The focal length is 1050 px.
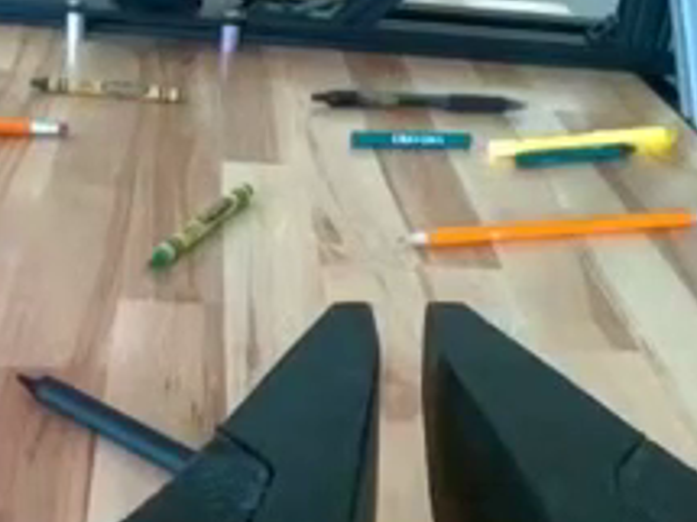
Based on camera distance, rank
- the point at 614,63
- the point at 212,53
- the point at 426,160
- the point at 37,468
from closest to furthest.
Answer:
the point at 37,468
the point at 426,160
the point at 212,53
the point at 614,63

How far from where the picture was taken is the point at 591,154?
2.094 feet

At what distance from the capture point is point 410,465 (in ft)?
1.22

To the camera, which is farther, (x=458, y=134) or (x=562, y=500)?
(x=458, y=134)

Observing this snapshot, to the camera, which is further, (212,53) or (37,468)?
(212,53)

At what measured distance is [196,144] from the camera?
1.911 ft

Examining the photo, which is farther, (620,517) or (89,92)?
(89,92)

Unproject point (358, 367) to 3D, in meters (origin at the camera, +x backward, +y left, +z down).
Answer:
(-0.090, -0.001, 0.009)

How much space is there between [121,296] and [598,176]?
1.003 ft

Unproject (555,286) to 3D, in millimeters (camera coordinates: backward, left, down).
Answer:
(-497, -97, 11)

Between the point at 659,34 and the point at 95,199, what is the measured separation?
467 mm

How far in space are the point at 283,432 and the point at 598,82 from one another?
0.73 metres

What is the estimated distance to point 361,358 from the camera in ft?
0.31

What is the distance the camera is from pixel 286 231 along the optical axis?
1.668 ft

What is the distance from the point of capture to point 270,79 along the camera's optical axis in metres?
0.69

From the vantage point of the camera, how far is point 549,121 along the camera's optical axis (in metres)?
0.68

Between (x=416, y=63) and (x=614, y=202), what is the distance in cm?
22.4

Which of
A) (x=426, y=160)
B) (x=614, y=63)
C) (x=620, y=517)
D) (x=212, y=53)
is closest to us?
(x=620, y=517)

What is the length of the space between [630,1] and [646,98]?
8.3 centimetres

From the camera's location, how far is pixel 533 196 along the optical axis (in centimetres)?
58.3

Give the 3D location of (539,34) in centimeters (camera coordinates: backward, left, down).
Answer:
(-80.7, -14.8, -17.7)

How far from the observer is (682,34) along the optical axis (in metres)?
0.74
